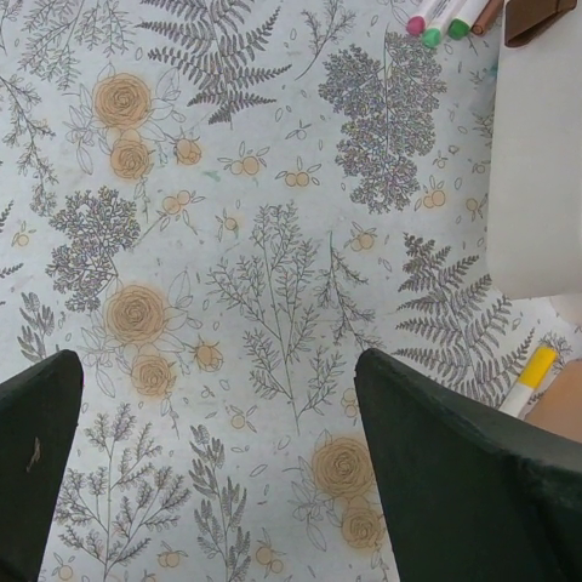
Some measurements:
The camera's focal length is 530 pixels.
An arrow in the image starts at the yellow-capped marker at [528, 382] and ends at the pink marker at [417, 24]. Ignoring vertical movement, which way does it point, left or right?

Left

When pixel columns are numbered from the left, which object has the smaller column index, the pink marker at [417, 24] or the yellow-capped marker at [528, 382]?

The pink marker

